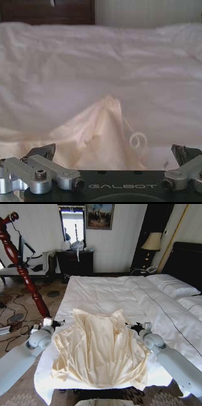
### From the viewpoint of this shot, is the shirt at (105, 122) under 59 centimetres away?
yes

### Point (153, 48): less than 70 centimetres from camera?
no

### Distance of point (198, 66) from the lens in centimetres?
79.4 centimetres

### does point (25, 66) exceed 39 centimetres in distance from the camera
yes

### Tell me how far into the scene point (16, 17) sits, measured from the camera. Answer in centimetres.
292.6 centimetres

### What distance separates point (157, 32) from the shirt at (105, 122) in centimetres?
114.6 centimetres

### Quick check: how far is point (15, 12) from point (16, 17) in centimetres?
5.8 centimetres

